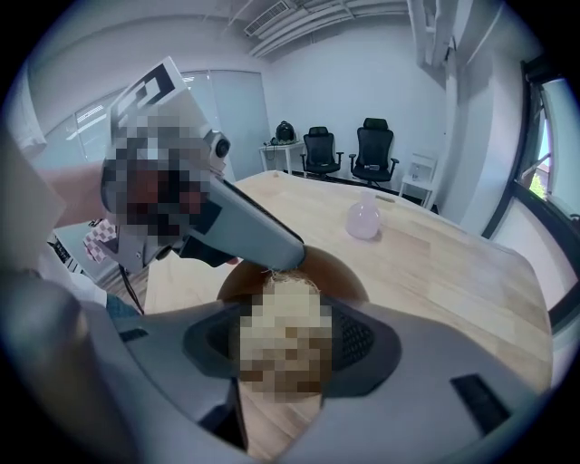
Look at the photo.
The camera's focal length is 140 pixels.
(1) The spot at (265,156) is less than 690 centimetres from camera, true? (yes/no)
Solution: Yes.
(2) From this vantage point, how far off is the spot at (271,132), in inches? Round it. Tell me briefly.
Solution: Measured from the camera, the spot at (271,132) is 108 inches away.
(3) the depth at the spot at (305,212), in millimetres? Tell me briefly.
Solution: The spot at (305,212) appears at a camera distance of 394 millimetres.
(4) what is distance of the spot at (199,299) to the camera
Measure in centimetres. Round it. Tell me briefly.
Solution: The spot at (199,299) is at a depth of 20 centimetres.
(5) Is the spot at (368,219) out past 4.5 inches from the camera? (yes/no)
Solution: Yes.
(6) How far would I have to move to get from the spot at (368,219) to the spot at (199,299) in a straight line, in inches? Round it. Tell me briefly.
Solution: The distance from the spot at (368,219) to the spot at (199,299) is 14 inches.
